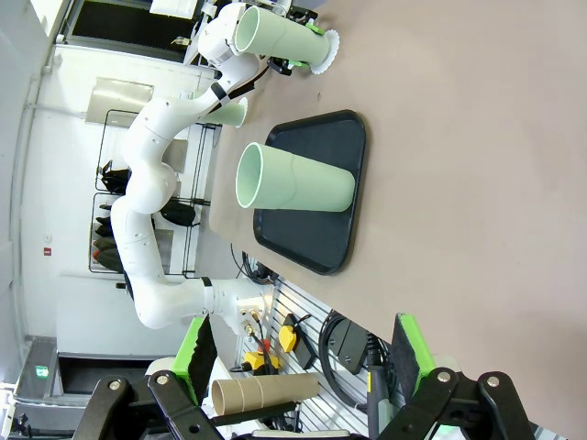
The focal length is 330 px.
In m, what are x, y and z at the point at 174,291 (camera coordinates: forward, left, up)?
(0.877, 0.334, -0.177)

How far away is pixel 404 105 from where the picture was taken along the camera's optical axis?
1.338 ft

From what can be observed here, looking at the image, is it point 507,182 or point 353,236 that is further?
point 353,236

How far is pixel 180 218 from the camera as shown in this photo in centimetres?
387.3

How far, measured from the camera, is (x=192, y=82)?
12.943ft

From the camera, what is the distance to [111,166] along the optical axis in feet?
11.845

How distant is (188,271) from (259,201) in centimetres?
417.9

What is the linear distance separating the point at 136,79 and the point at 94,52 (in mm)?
746

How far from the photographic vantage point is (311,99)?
614 millimetres

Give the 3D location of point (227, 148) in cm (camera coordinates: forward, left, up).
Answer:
(101.9, 21.0, 25.2)

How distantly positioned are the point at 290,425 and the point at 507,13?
90.8 centimetres

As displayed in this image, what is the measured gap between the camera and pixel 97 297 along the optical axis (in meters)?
3.864

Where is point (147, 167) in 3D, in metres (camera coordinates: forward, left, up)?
(0.729, 0.349, 0.145)

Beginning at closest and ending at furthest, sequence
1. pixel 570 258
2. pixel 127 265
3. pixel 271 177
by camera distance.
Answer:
pixel 570 258, pixel 271 177, pixel 127 265

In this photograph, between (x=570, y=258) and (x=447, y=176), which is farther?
(x=447, y=176)

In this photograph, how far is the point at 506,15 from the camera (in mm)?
265

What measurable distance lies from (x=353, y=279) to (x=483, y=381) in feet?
1.255

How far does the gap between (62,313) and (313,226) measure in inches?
181.56

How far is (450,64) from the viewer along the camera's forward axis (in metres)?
0.342

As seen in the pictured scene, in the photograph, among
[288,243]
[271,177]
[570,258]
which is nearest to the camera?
[570,258]

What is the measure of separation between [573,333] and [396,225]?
0.254 m

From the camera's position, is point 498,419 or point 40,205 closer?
point 498,419

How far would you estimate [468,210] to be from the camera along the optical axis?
0.323 metres
